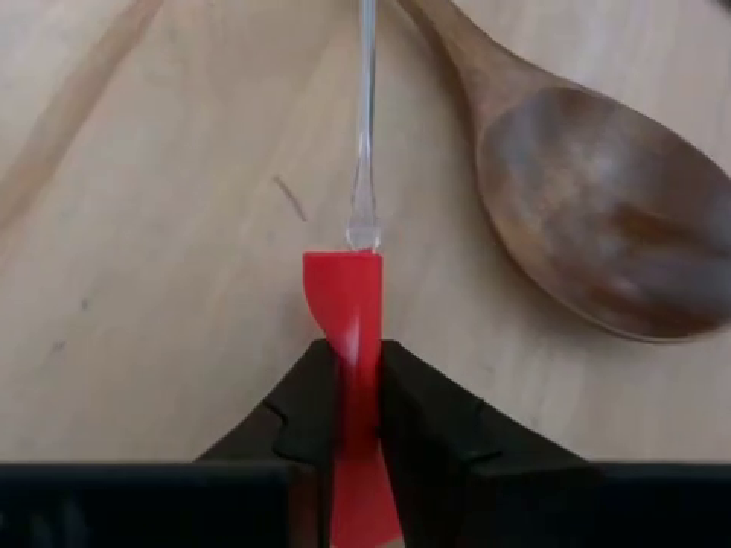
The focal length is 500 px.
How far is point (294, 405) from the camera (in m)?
0.07
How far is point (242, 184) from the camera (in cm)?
12.0
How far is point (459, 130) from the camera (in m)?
0.13
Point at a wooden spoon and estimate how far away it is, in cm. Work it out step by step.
Position in the image: (587, 227)
Edge pixels: (514, 258), (608, 98)
Size in the image = √((608 − 514)² + (258 − 98)²) = 186 px
Actual size ≈ 4.5 cm
Depth = focal length × actual size / size in the image = 500 × 4.5 / 186 = 12.1 cm
